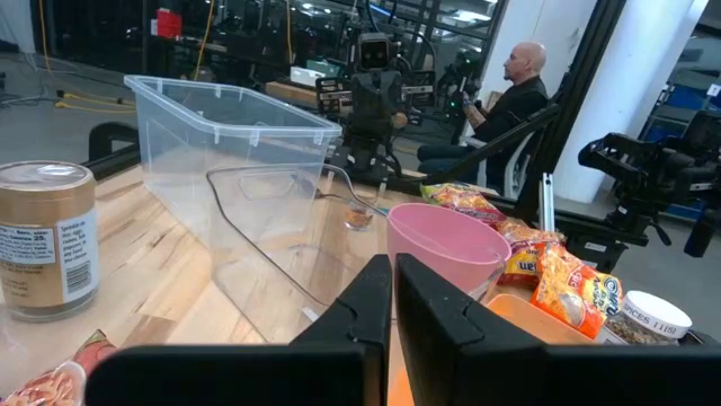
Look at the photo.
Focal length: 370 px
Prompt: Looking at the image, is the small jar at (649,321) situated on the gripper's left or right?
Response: The answer is right.

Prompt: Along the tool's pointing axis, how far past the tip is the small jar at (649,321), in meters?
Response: 0.141 meters.

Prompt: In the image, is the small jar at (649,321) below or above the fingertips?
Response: The small jar at (649,321) appears below the fingertips in the image.

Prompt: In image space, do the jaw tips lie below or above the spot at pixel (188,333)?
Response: In the image, the jaw tips are above the spot at pixel (188,333).

